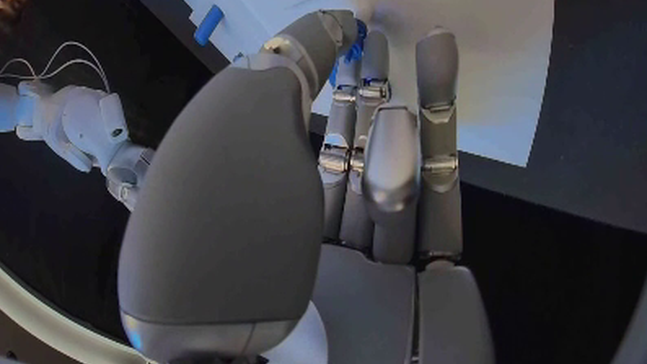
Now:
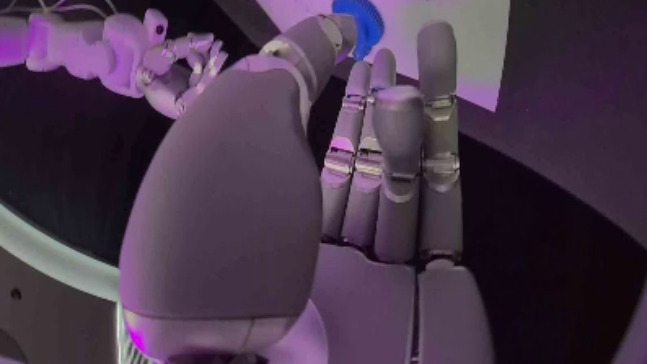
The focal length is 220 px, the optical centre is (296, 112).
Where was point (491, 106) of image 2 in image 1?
[521, 163]
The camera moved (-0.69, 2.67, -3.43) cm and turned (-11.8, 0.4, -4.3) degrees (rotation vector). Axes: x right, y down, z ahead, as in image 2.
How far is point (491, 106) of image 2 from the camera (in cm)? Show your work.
In image 1: (521, 163)
Lens distortion: too large to triangulate
Estimated depth ≈ 17.1 cm
